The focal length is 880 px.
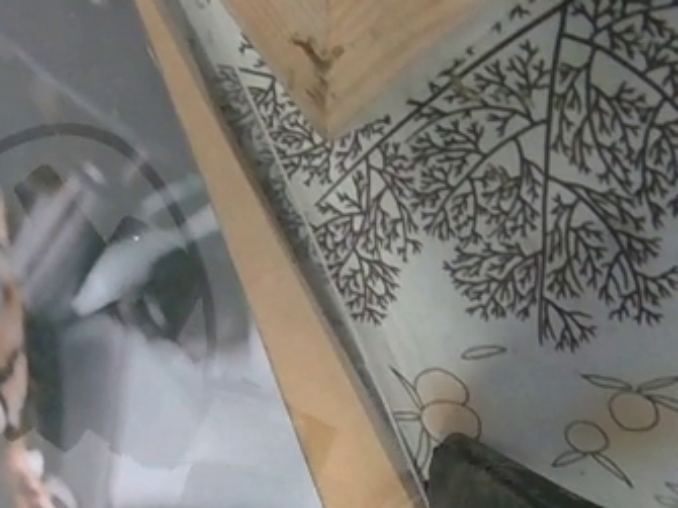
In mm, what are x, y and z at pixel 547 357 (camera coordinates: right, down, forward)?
(30, 16, 137)

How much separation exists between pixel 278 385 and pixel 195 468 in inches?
1.46

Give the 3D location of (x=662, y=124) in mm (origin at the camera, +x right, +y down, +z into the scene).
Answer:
(39, -15, 117)

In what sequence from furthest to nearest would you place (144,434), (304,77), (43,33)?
1. (144,434)
2. (43,33)
3. (304,77)

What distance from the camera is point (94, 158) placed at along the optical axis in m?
0.168

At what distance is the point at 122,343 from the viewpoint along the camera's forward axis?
0.186 meters

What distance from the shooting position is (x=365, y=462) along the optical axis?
16.3 cm

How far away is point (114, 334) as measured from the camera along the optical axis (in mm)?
186

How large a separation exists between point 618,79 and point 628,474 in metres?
0.058

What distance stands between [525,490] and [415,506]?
48mm

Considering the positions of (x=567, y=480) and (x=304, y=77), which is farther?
(x=567, y=480)

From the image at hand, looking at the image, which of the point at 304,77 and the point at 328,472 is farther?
the point at 328,472

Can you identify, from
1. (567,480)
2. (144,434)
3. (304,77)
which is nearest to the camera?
(304,77)

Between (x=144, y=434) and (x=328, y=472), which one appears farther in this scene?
(x=144, y=434)

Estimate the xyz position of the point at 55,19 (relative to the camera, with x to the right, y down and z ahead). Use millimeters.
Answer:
(-53, -44, 160)

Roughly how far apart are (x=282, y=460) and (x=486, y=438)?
1.70 inches

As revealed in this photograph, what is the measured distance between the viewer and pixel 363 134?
0.460 ft

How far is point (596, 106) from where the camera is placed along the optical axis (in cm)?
12.0

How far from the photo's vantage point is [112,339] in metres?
0.187

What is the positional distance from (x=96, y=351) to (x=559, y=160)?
0.369ft

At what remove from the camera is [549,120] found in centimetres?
12.4

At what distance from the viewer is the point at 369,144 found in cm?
14.0
